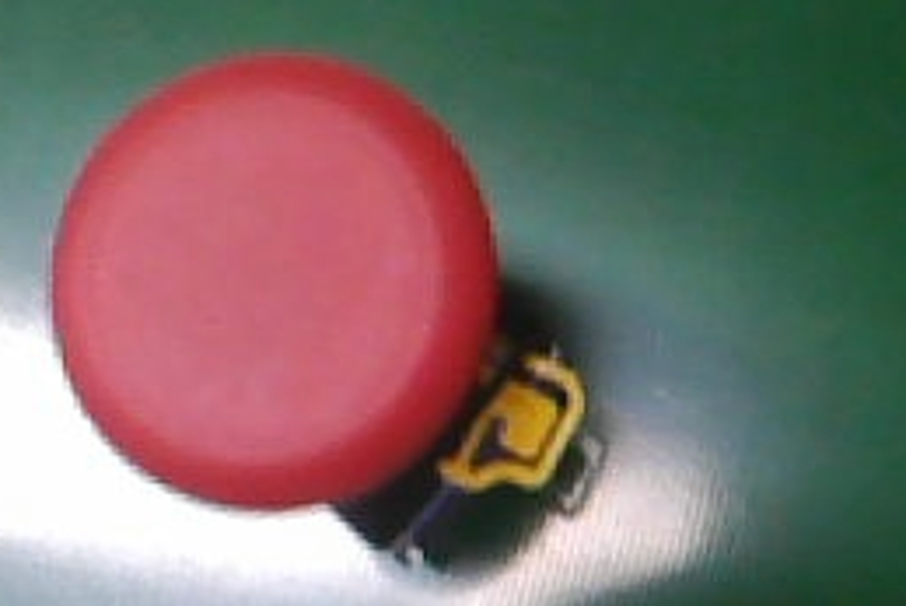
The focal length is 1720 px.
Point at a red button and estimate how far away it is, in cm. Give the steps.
Position in the image: (278, 267)
Edges: (274, 54), (274, 506)
Apparent span = 506 - 54 = 452 px
Actual span ≈ 3.8 cm
Distance from the camera = focal length × actual span / apparent span = 1720 × 3.8 / 452 = 14.5 cm
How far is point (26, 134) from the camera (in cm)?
22.9
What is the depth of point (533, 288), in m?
0.214
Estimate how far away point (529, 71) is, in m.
0.219
